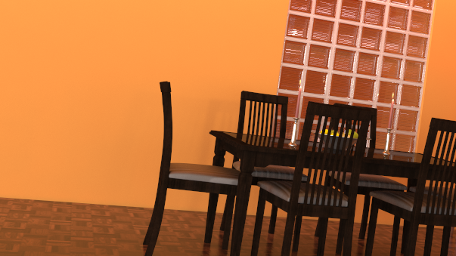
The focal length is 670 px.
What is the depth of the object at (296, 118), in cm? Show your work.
Endpoints: (301, 80), (290, 145)
Real span ≈ 32.0 cm
Span in the image = √((301 - 290)² + (145 - 80)²) = 66 px
Depth = focal length × real span / span in the image = 670 × 32.0 / 66 = 324.8 cm
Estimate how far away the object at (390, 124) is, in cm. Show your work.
Endpoints: (394, 94), (385, 156)
Real span ≈ 32.6 cm
Span in the image = √((394 - 385)² + (156 - 94)²) = 63 px
Depth = focal length × real span / span in the image = 670 × 32.6 / 63 = 346.7 cm
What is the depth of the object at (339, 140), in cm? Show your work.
Endpoints: (315, 137), (357, 140)
Real span ≈ 21.1 cm
Span in the image = √((357 - 315)² + (140 - 137)²) = 42 px
Depth = focal length × real span / span in the image = 670 × 21.1 / 42 = 336.6 cm
